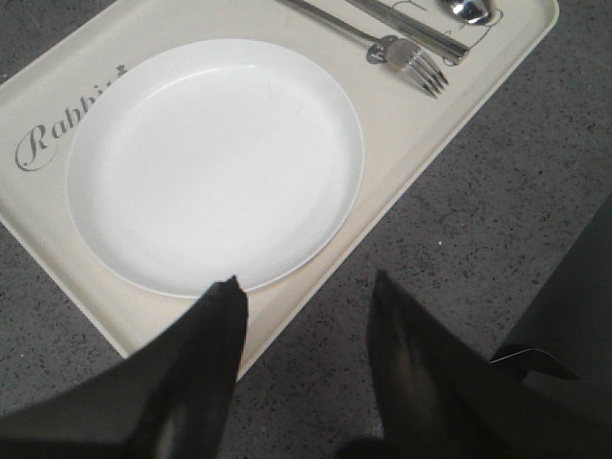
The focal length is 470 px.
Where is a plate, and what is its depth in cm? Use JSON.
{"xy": [215, 163], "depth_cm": 30.9}
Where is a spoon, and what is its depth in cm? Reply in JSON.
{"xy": [476, 14], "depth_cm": 35.1}
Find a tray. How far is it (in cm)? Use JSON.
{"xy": [408, 126], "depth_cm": 31.5}
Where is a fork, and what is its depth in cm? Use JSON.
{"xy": [404, 56], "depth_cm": 32.9}
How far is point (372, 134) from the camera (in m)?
0.314
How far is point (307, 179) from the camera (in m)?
0.300
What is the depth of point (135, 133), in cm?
32.2
